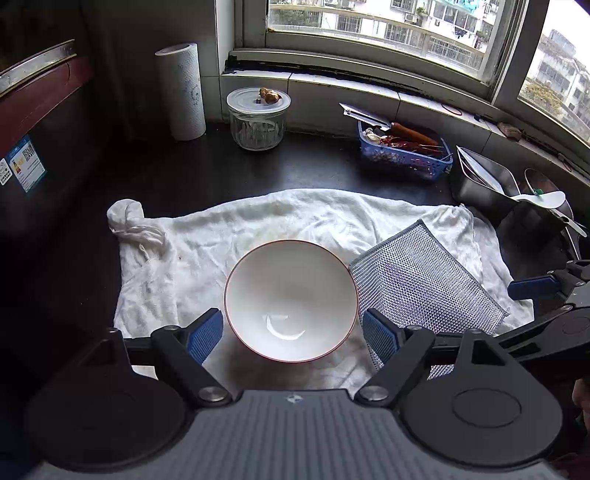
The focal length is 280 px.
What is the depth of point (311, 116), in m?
0.473
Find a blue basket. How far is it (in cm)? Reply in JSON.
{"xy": [382, 157], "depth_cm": 40.9}
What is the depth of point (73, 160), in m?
0.315
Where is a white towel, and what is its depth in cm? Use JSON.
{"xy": [177, 264], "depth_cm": 30.8}
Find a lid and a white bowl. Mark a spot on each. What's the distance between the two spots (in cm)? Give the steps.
Lid: pixel (242, 100), depth: about 39.6 cm
White bowl: pixel (291, 299), depth: about 26.7 cm
Offset in the image plane: about 29.6 cm
Depth offset = 39.6 - 26.7 = 12.9 cm
Straight-line distance = sqrt(offset in the image plane^2 + depth offset^2) = sqrt(29.6^2 + 12.9^2) = 32.3 cm
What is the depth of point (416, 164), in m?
0.405
